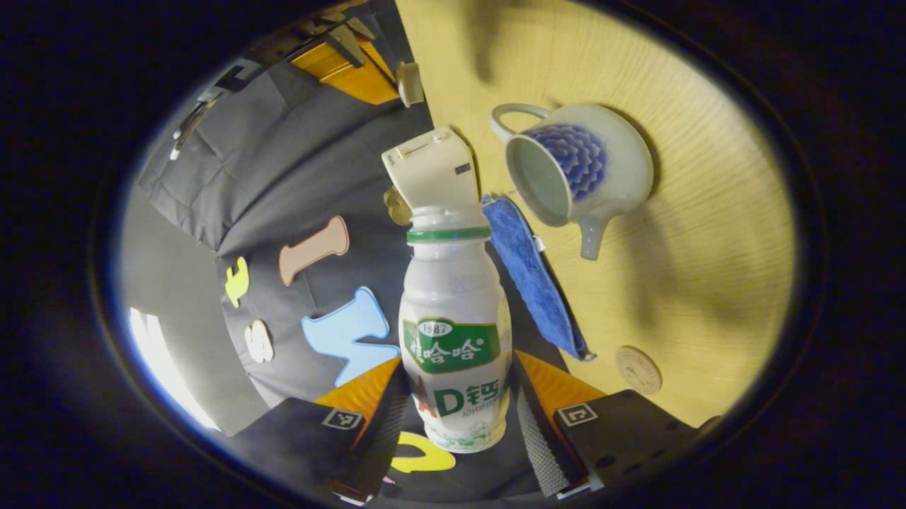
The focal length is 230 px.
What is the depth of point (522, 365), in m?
0.108
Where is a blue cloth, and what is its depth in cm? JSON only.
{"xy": [511, 234], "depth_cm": 39.4}
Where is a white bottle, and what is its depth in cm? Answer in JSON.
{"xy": [454, 309], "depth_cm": 9.3}
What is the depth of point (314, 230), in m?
0.627
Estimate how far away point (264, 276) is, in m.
0.640
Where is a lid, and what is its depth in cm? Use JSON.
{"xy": [442, 221], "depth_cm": 9.8}
